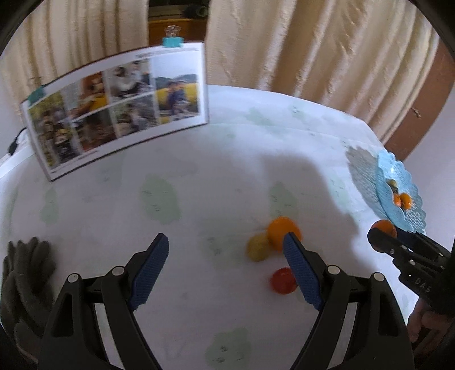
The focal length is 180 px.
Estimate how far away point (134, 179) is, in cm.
20.6
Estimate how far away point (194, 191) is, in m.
0.209
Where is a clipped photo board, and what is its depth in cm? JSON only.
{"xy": [113, 111], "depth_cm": 18.9}
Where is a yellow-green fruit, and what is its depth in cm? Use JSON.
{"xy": [257, 250], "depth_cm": 16.2}
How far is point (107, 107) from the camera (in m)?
0.180
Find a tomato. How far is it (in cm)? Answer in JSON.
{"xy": [282, 281], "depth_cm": 14.5}
